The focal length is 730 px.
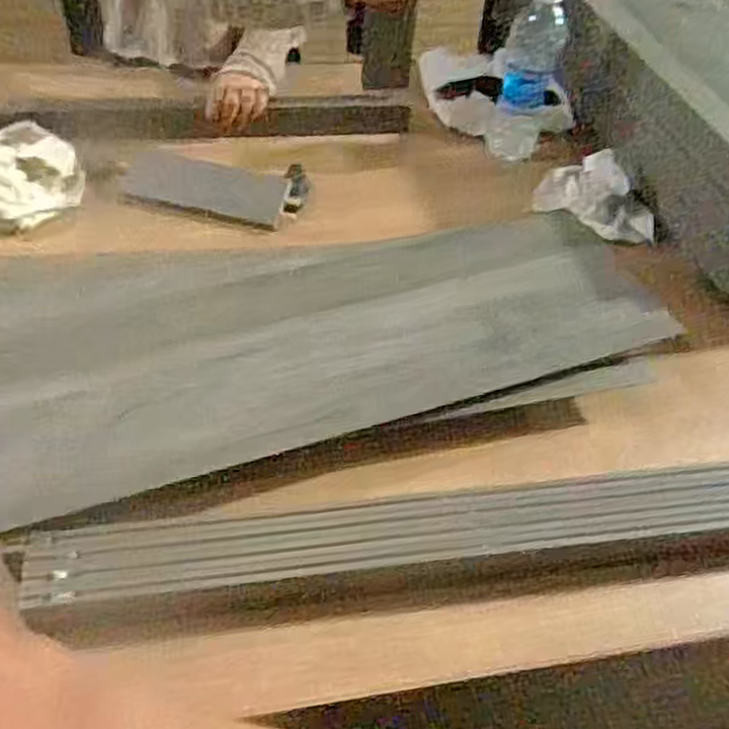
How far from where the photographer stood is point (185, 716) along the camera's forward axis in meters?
0.232

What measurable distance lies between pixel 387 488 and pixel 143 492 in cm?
20.0

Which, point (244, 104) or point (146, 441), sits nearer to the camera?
point (146, 441)

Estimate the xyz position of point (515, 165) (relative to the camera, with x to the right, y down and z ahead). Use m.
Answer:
(0.206, -0.272, 0.999)

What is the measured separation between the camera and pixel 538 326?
2.308ft

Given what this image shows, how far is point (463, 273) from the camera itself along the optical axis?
2.504ft

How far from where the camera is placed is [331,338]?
0.708 meters

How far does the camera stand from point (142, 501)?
57.0cm

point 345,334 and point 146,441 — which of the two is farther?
point 345,334

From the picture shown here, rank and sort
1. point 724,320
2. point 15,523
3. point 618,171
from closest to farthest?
1. point 15,523
2. point 724,320
3. point 618,171

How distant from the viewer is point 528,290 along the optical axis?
74.3cm

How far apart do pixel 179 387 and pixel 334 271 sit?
0.714ft

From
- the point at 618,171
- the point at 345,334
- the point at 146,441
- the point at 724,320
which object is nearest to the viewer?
the point at 146,441

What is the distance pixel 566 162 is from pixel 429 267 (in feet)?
1.043

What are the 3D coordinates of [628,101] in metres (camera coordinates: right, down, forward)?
(0.326, -0.325, 0.908)

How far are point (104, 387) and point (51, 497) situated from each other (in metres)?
0.116

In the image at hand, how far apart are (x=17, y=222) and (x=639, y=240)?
0.736 m

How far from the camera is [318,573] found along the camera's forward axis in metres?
0.614

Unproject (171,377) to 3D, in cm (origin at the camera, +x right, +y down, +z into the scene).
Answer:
(-17.5, 1.1, 66.1)

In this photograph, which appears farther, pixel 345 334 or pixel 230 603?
pixel 345 334

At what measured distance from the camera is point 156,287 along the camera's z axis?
741 mm

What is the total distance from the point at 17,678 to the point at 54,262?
0.586 m

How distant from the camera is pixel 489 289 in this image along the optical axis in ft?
2.445
